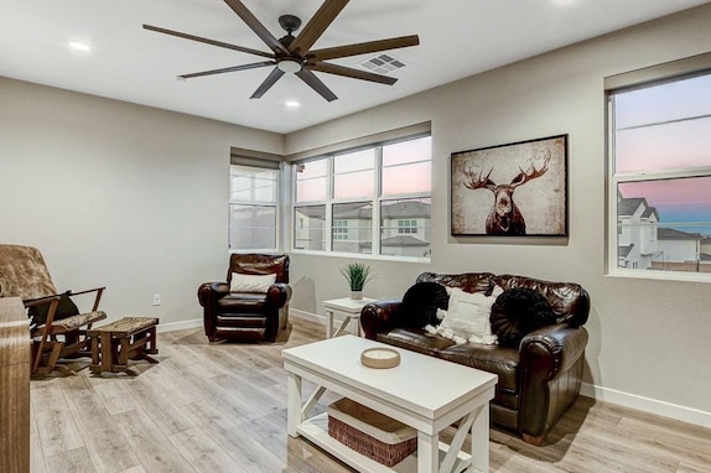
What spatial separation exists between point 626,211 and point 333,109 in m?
3.32

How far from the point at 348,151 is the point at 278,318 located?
2333 millimetres

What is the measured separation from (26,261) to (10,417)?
3.79 m

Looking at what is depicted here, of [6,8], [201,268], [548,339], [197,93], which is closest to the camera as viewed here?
[548,339]

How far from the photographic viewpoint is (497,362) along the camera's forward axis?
240 cm

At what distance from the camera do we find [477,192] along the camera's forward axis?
3.60 m

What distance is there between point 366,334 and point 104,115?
3.84 m

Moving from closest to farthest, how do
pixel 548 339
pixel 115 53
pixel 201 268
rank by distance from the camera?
pixel 548 339 < pixel 115 53 < pixel 201 268

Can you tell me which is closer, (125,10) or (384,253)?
(125,10)

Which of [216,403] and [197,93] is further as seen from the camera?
[197,93]

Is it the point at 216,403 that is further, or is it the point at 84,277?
the point at 84,277

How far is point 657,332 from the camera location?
8.69 ft

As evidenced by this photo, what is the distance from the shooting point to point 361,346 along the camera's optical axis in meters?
2.56

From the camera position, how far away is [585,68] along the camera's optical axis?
2.97 metres

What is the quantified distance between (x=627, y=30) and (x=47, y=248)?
5.63 metres

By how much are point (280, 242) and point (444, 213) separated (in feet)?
9.89

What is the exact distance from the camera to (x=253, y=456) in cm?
219

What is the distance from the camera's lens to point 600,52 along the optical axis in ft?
9.51

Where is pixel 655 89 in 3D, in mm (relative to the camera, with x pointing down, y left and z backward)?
(-1086, -2224, -2793)

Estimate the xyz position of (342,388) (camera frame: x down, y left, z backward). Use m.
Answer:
(0.80, 0.07, -2.06)

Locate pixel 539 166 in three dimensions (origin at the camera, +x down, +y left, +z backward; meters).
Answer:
(-0.59, -1.54, -3.19)

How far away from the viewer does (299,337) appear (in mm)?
4595

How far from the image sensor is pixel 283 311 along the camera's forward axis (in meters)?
4.58
